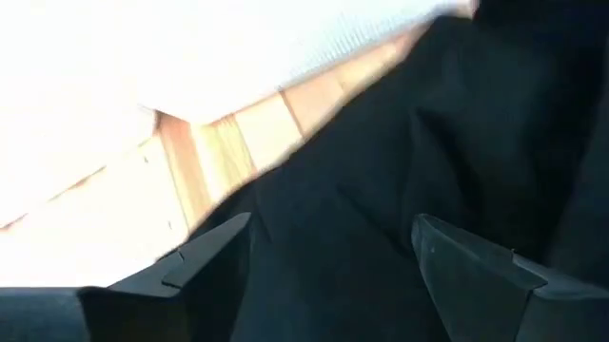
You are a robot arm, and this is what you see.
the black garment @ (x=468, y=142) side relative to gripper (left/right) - right
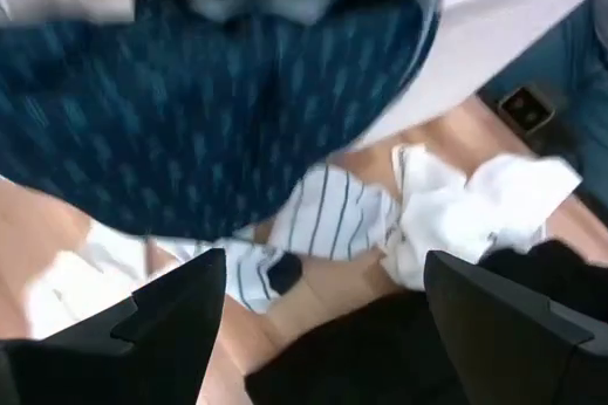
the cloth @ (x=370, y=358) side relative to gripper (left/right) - right
